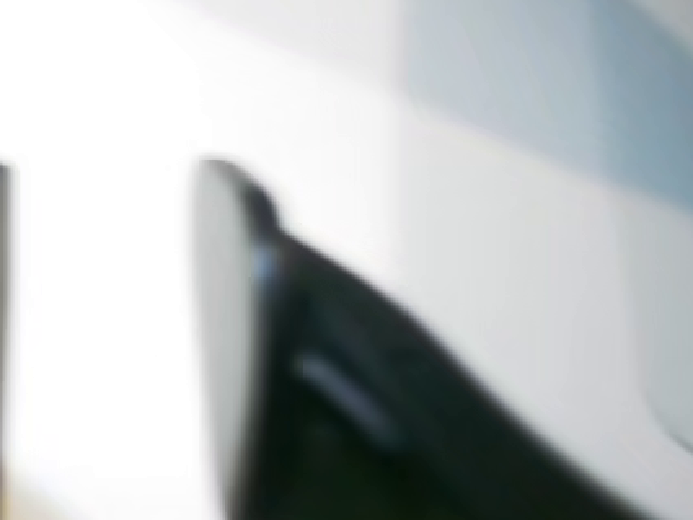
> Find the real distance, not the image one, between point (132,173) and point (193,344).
I get 60mm.
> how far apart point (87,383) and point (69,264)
Estimated: 37mm.
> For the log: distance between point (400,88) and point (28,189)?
166mm or so.
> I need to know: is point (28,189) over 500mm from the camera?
No
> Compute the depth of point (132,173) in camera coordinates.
About 285mm from the camera.
